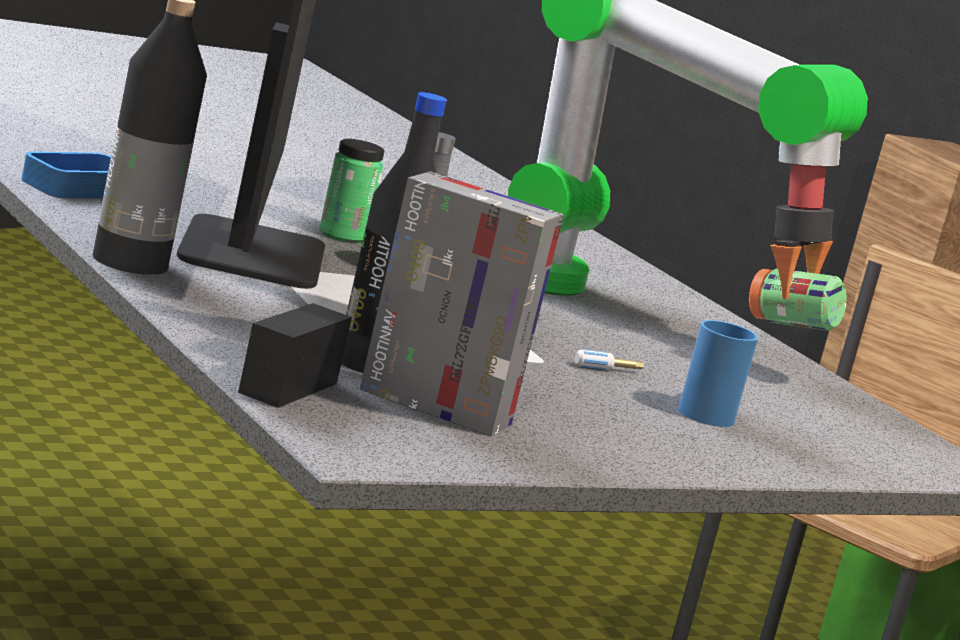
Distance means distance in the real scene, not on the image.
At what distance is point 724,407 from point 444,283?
403 millimetres

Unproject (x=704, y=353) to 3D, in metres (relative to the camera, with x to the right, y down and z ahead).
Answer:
(0.249, 0.037, 2.492)

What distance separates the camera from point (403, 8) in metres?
6.571

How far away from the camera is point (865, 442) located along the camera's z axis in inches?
101.63

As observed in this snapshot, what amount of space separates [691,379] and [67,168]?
2.920 feet

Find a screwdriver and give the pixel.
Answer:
[603, 361]

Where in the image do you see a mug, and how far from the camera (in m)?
[717,373], 2.488 m

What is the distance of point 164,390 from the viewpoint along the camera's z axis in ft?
16.701

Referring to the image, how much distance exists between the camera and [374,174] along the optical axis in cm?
288.6

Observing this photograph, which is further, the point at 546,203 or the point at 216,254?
the point at 546,203

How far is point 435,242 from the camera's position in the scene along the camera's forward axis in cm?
227.5

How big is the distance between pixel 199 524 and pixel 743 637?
43.44 inches

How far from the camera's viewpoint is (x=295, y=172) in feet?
10.572

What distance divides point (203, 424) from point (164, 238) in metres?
2.413

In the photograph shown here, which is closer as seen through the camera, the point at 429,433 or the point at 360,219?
the point at 429,433

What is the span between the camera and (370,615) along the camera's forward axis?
4159 millimetres

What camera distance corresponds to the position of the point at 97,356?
5.209m

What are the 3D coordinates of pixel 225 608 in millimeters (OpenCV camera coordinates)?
(-458, 519, 4040)

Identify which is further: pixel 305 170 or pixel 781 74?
pixel 305 170
